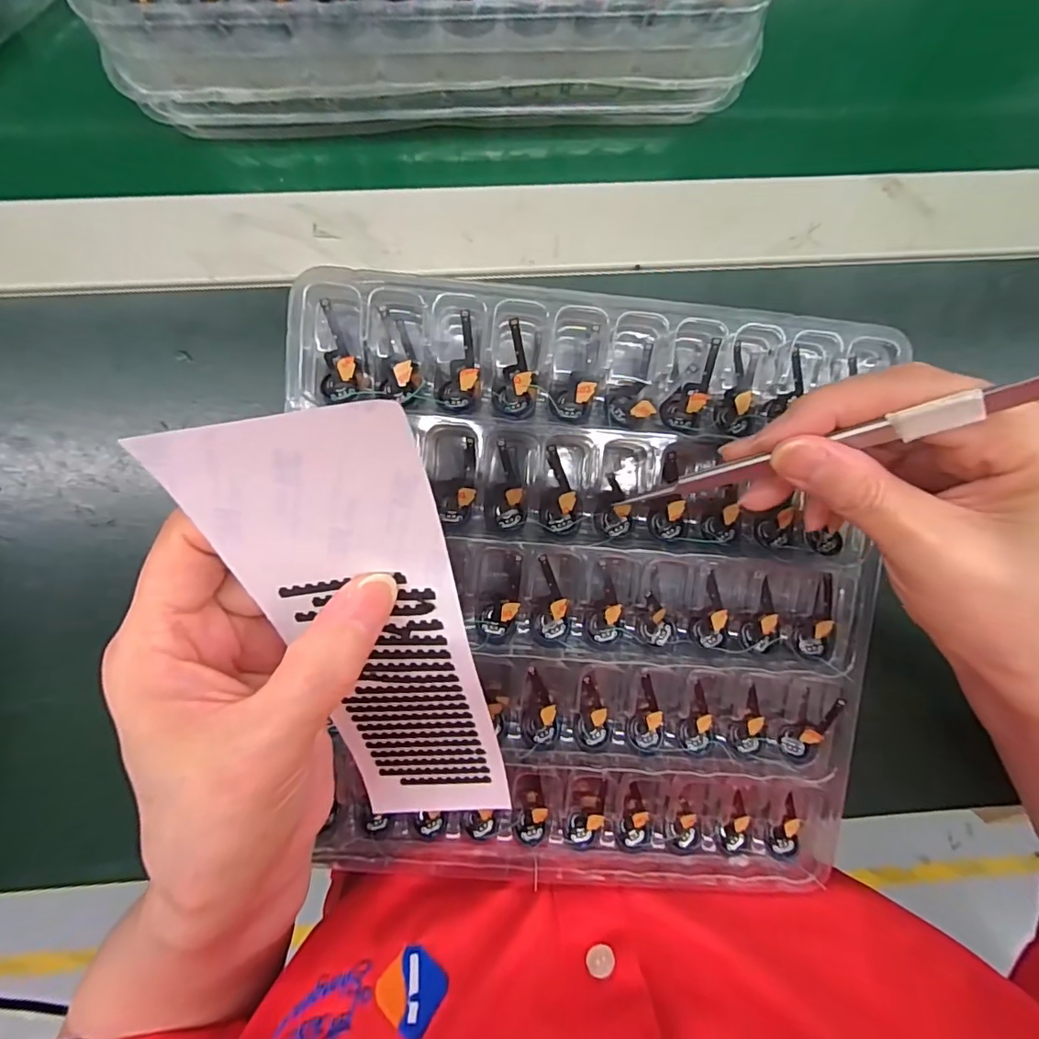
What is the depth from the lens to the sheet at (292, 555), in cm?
17.7
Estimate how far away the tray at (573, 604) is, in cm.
23.4
